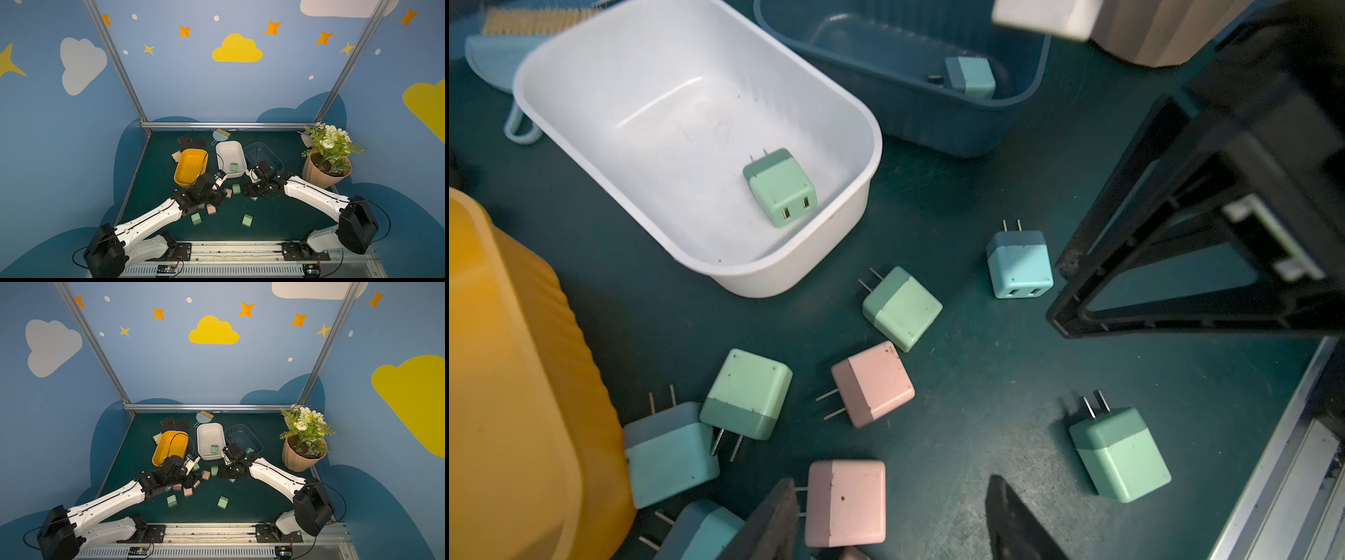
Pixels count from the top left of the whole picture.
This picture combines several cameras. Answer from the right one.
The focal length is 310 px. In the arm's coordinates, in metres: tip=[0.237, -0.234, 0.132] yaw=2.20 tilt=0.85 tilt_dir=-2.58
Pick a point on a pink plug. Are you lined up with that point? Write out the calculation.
Pink plug: at (844, 502)
Spot straight below the gripper: (878, 452)
Offset right in the image ≈ -0.019 m
Offset up in the image ≈ -0.023 m
Image right, in the arm's axes = (cos(yaw), sin(yaw)) = (cos(2.20), sin(2.20)) = (-0.589, 0.808)
Image up, in the arm's axes = (-sin(yaw), cos(yaw)) = (-0.808, -0.589)
Move = offset right × image right + offset up × image up = -0.019 × (-0.589, 0.808) + (-0.023) × (-0.808, -0.589) = (0.030, -0.002) m
New position = tip + move = (0.237, -0.234) + (0.030, -0.002) = (0.267, -0.236) m
Length of the move = √(0.030² + (-0.002)²) = 0.030 m
Lined up (within 0.02 m)? 0.030 ≥ 0.02, so no
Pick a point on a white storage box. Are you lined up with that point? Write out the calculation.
White storage box: at (786, 281)
Spot straight below the gripper: (878, 452)
Offset right in the image ≈ -0.066 m
Offset up in the image ≈ 0.103 m
Image right, in the arm's axes = (cos(yaw), sin(yaw)) = (cos(2.20), sin(2.20)) = (-0.589, 0.808)
Image up, in the arm's axes = (-sin(yaw), cos(yaw)) = (-0.808, -0.589)
Move = offset right × image right + offset up × image up = -0.066 × (-0.589, 0.808) + 0.103 × (-0.808, -0.589) = (-0.044, -0.114) m
New position = tip + move = (0.237, -0.234) + (-0.044, -0.114) = (0.193, -0.348) m
Length of the move = √((-0.044)² + (-0.114)²) = 0.122 m
Lined up (within 0.02 m)? 0.122 ≥ 0.02, so no
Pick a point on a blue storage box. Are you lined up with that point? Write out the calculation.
Blue storage box: at (934, 126)
Spot straight below the gripper: (878, 452)
Offset right in the image ≈ 0.043 m
Offset up in the image ≈ 0.241 m
Image right, in the arm's axes = (cos(yaw), sin(yaw)) = (cos(2.20), sin(2.20)) = (-0.589, 0.808)
Image up, in the arm's axes = (-sin(yaw), cos(yaw)) = (-0.808, -0.589)
Move = offset right × image right + offset up × image up = 0.043 × (-0.589, 0.808) + 0.241 × (-0.808, -0.589) = (-0.220, -0.107) m
New position = tip + move = (0.237, -0.234) + (-0.220, -0.107) = (0.017, -0.341) m
Length of the move = √((-0.220)² + (-0.107)²) = 0.245 m
Lined up (within 0.02 m)? 0.245 ≥ 0.02, so no
